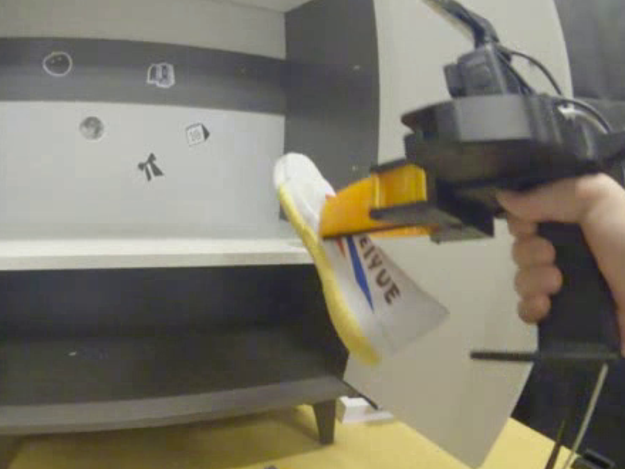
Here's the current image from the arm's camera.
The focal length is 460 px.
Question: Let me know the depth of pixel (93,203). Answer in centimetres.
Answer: Pixel (93,203) sits about 60 cm away.

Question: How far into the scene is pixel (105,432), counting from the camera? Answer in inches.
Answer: Around 21 in.

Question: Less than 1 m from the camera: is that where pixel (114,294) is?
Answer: Yes.

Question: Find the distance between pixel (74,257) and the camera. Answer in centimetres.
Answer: Looks like 38 cm.

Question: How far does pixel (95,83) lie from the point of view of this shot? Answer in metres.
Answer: Roughly 0.57 m from the viewpoint.

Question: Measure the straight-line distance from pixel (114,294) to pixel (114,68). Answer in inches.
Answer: Roughly 16 in in a straight line.

